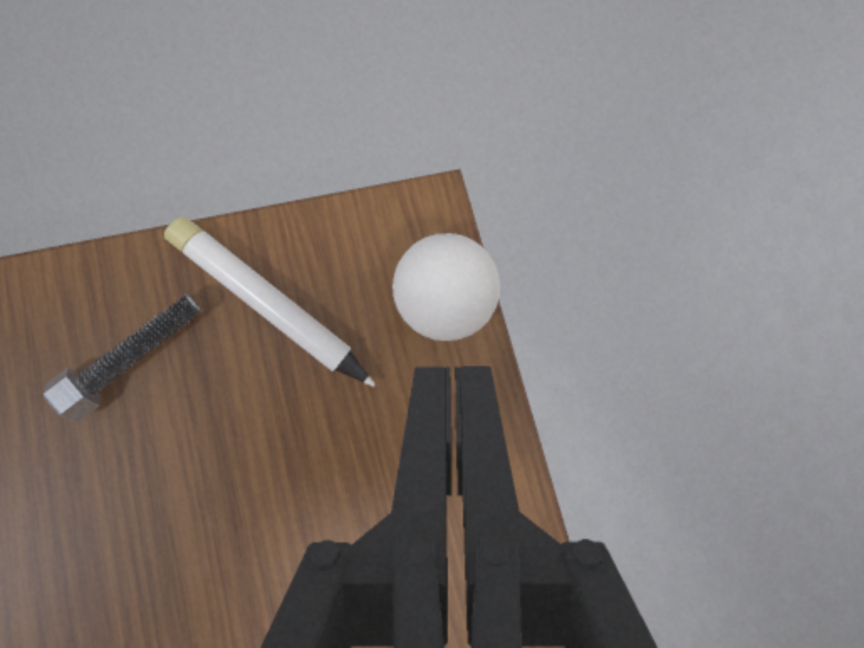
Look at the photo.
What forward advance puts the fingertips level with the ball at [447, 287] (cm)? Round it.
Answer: I'd say 5 cm.
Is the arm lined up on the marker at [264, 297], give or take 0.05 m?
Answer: no
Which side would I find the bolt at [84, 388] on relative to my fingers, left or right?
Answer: My answer: left.
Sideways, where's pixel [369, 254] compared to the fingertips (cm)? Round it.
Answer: I'd say 4 cm to the left.
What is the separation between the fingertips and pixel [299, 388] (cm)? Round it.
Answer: Close to 9 cm.
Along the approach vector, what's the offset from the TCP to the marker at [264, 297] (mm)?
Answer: Around 65 mm forward.
